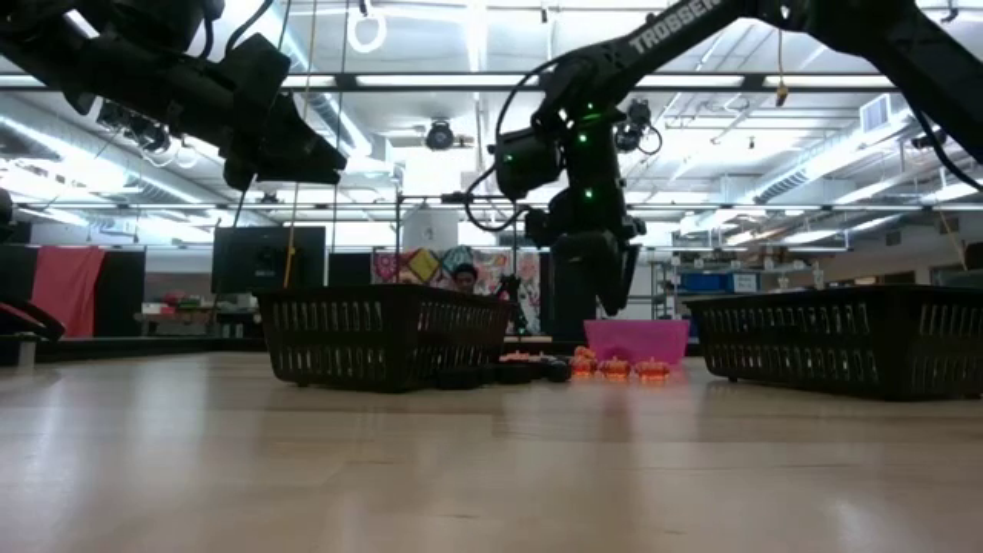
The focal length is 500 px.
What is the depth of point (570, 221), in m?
0.54
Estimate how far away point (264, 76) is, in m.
0.38
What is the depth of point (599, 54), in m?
0.53
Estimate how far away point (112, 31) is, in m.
0.40
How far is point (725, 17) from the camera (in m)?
0.51
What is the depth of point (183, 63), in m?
0.42
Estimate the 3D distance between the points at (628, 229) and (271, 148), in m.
0.42
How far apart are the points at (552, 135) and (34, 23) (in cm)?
44.6
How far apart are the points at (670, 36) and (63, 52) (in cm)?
53.7
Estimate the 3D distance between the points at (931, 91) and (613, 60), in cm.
27.2
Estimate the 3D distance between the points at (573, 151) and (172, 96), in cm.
36.9
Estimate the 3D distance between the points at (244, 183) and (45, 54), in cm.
17.2
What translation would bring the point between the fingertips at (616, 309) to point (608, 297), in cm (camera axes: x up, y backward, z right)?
1.5, 2.5, -1.4
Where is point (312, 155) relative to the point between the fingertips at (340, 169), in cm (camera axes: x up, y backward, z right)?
0.4, 4.0, -1.3
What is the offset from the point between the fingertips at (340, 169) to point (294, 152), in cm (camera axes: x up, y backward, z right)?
0.3, 5.4, -2.5
